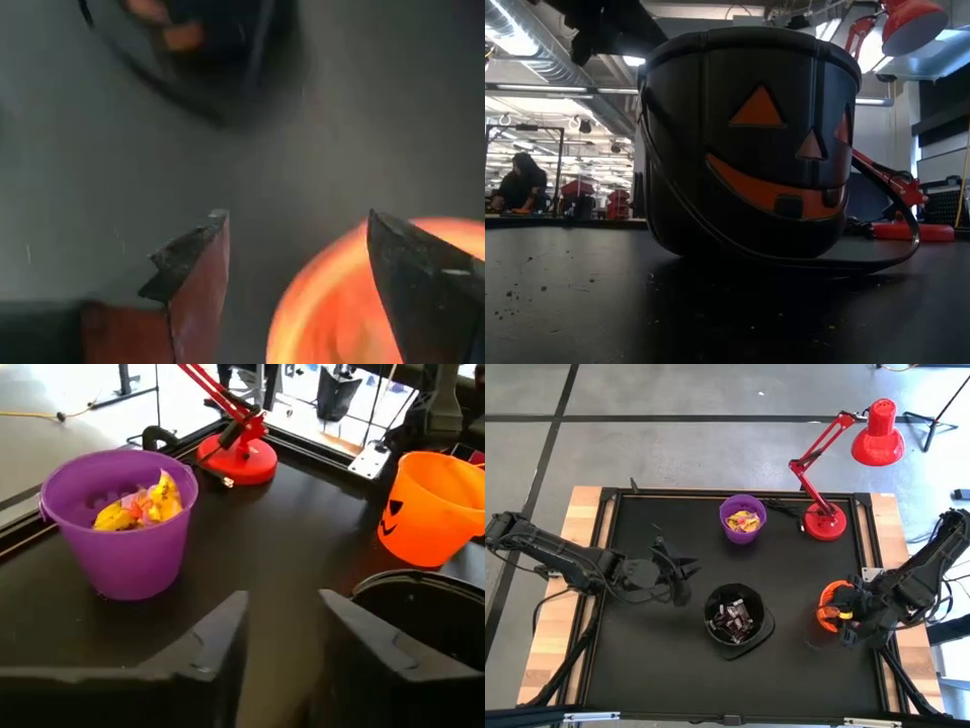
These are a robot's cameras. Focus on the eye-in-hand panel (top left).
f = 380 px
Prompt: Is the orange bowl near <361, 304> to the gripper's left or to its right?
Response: right

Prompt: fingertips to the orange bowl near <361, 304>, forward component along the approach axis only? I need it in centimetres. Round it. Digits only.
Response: 11

